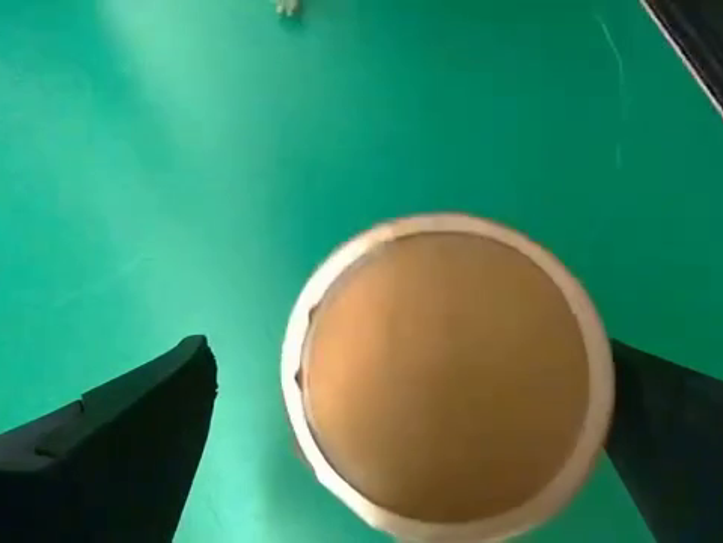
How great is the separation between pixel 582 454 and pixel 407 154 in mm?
166

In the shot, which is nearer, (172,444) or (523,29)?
(172,444)

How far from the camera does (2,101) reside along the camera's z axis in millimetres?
246

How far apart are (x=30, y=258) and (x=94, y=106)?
0.270ft

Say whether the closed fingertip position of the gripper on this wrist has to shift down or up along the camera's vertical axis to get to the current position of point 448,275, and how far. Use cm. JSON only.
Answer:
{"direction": "up", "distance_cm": 1.9}

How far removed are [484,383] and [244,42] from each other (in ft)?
0.745

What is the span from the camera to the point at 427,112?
0.230 m

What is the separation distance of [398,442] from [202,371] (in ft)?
0.131

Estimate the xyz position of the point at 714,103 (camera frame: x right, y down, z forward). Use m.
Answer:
(0.161, -0.077, 0.224)

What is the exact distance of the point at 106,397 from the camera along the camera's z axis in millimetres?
72

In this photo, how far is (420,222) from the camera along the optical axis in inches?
3.71

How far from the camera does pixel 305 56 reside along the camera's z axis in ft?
0.799

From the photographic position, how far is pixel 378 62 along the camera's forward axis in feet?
0.788

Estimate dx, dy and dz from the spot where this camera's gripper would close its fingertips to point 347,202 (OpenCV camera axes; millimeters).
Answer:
(-15, -51, 109)

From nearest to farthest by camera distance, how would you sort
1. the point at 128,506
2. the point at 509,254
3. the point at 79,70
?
the point at 128,506, the point at 509,254, the point at 79,70

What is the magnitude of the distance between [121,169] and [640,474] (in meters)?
0.234

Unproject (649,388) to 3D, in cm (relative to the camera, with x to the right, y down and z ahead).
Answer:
(4.9, 2.0, 8.3)

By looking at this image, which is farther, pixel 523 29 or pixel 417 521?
pixel 523 29

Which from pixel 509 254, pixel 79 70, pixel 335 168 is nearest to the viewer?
pixel 509 254

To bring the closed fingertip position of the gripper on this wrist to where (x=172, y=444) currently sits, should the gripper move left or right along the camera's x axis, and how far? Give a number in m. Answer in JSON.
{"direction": "left", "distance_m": 0.040}

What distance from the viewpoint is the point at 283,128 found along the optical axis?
23.2cm

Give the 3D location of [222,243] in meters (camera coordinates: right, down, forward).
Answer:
(-0.062, -0.012, 0.215)

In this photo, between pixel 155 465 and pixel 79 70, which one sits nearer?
pixel 155 465

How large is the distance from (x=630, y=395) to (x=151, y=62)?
259 mm

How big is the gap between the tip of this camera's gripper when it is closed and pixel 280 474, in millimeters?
103

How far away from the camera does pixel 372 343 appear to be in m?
0.090

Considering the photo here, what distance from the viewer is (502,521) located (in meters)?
0.080
